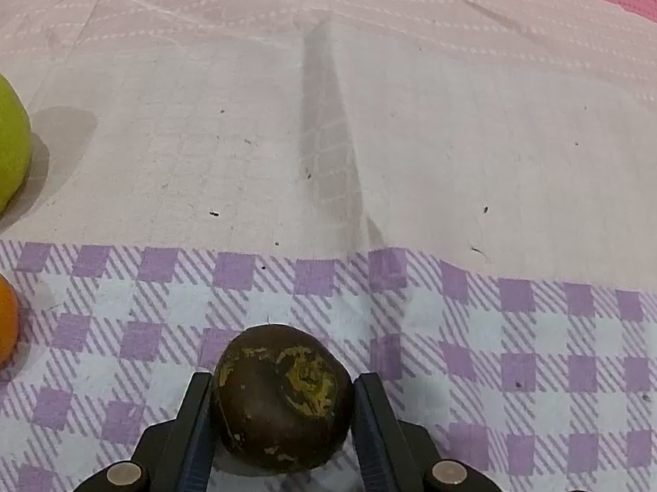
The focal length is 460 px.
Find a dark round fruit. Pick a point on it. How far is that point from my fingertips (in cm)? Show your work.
Where the fingertips would meet: at (286, 395), depth: about 12.9 cm
Dark round fruit: at (282, 397), depth: about 10.1 cm
Ahead = object depth - fingertip depth = 10.1 - 12.9 = -2.8 cm
Right of the fingertips: about -0.1 cm
Down from the fingertips: about -0.7 cm
Distance = sqrt(ahead^2 + right^2 + down^2) = sqrt((-2.8)^2 + (-0.1)^2 + (-0.7)^2) = 2.9 cm
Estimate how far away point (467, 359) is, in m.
0.125
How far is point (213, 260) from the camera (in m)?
0.144
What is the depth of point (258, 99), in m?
0.176
